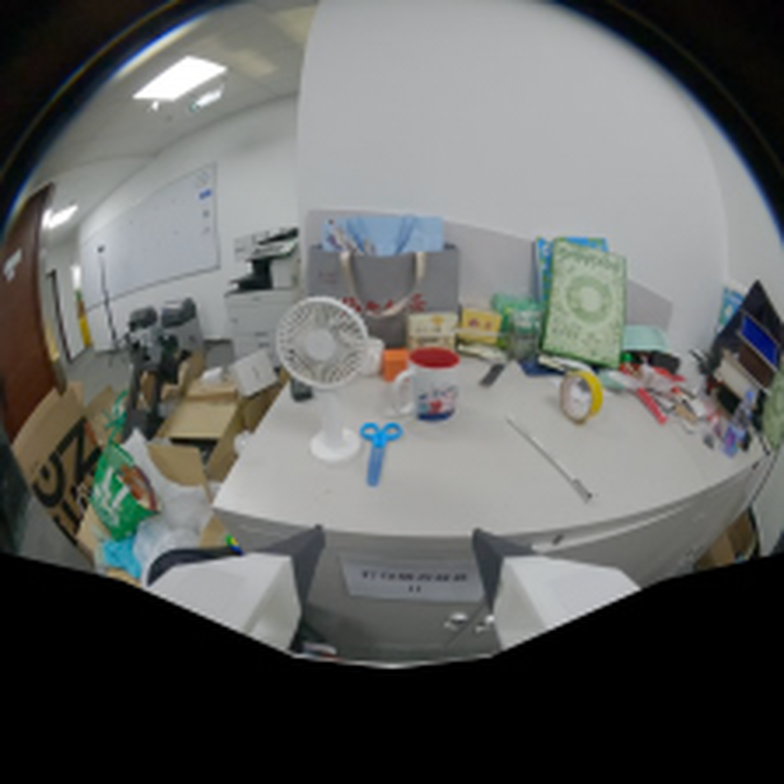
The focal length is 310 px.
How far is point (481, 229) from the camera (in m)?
0.66
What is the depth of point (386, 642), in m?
0.66
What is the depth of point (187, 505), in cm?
76.3
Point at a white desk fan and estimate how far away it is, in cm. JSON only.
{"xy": [323, 341], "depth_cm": 34.4}
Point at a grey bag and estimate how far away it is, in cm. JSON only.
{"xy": [383, 288], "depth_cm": 60.1}
